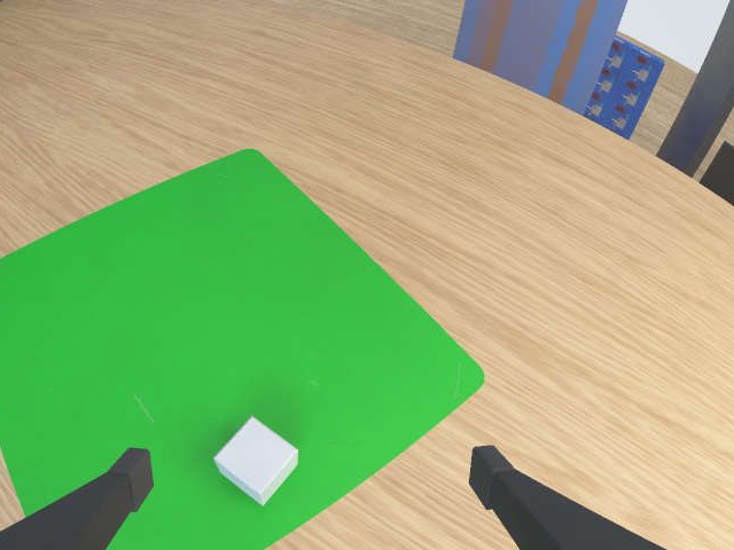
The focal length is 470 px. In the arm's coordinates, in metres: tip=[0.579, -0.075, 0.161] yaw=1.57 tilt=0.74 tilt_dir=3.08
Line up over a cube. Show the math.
Cube: pixel (257, 460)
Spot straight below the gripper: (300, 527)
Error right in the picture ≈ -0.022 m
Error up in the picture ≈ 0.030 m
Picture right, in the arm's axes = (cos(yaw), sin(yaw)) = (cos(1.57), sin(1.57)) = (0.001, 1.000)
Picture up, in the arm's axes = (-sin(yaw), cos(yaw)) = (-1.000, 0.001)
Move = error right · picture right + error up · picture up = -0.022 · (0.001, 1.000) + 0.030 · (-1.000, 0.001) = (-0.030, -0.022) m
New position = tip + move = (0.579, -0.075) + (-0.030, -0.022) = (0.549, -0.097) m
Length of the move = √((-0.030)² + (-0.022)²) = 0.037 m
Already lined up (within 0.02 m)? 0.037 ≥ 0.02, so no
